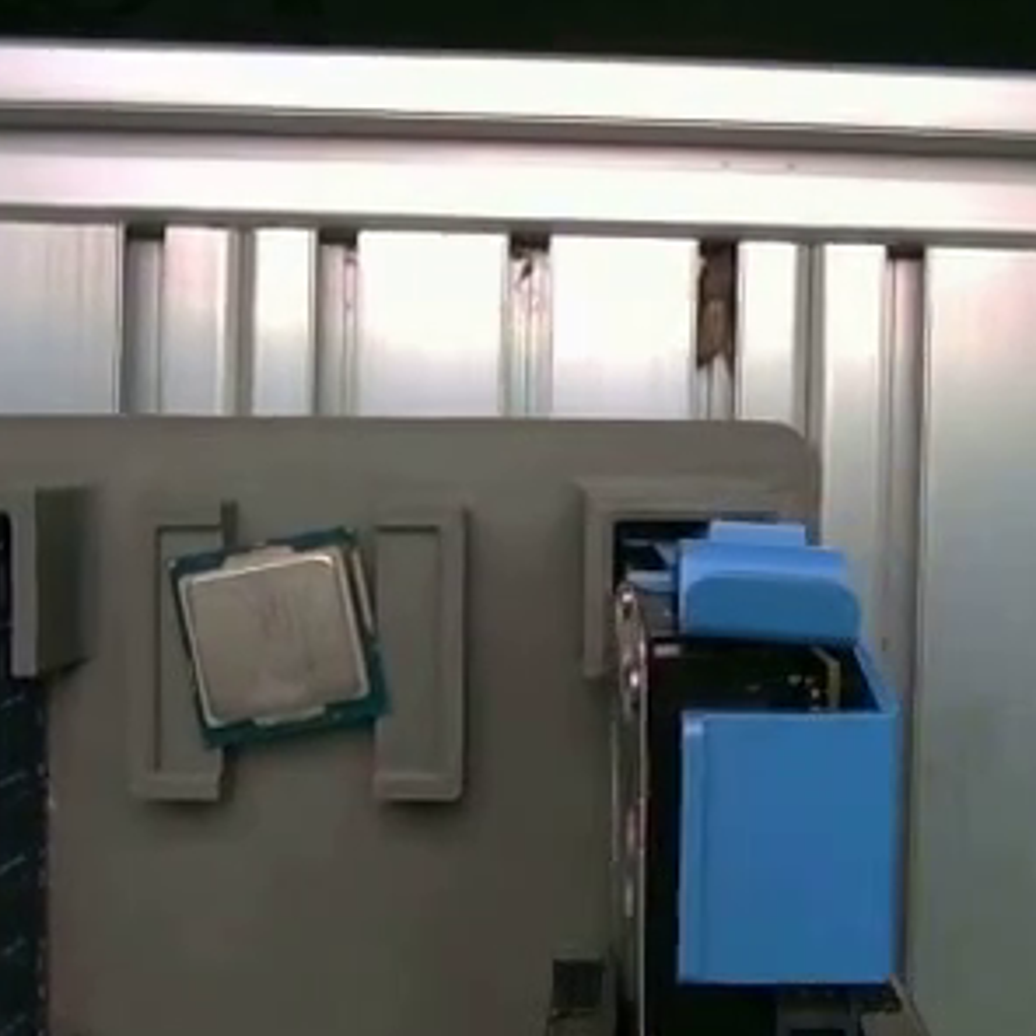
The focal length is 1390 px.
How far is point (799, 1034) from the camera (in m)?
0.127
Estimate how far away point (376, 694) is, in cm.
27.2
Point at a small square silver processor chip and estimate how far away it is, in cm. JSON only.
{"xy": [271, 617], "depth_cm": 26.9}
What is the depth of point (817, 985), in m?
0.127
